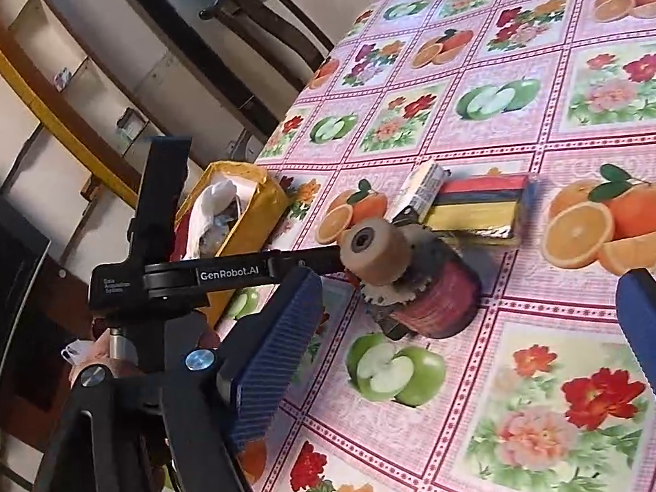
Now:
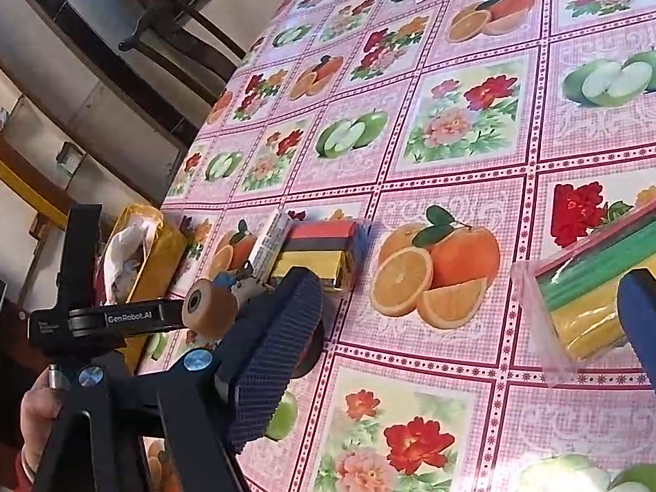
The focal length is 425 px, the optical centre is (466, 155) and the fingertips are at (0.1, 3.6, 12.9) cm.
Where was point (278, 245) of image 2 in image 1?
[431, 197]
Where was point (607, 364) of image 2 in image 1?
out of view
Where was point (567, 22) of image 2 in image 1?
out of view
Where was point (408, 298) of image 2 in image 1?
[589, 250]
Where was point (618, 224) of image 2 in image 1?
out of view
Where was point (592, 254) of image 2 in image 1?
out of view
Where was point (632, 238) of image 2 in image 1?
out of view
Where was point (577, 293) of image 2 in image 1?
out of view
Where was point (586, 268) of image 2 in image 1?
out of view
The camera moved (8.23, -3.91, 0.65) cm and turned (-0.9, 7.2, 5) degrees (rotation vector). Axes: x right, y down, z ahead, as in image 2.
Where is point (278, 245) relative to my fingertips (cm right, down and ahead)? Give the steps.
In image 1: (431, 197)
Lens distortion: too large to triangulate
Depth by eye: about 29.9 cm
Right of the camera: about -14.5 cm
Down from the camera: about 6.9 cm
From the fingertips = (right, down, depth) - fingertips = (-14.5, 6.9, 29.9) - (0.1, 3.6, 12.9) = (-14.6, 3.3, 17.0) cm
Between the fingers? no
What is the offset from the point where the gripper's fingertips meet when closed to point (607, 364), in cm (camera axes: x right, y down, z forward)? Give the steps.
In image 1: out of view, so can't triangulate
Depth by eye: about 17.1 cm
Right of the camera: about 6.5 cm
Down from the camera: about 9.6 cm
From the fingertips = (right, down, depth) - fingertips = (6.5, 9.6, 17.1) - (0.1, 3.6, 12.9) = (6.4, 6.0, 4.2) cm
Between the fingers? no
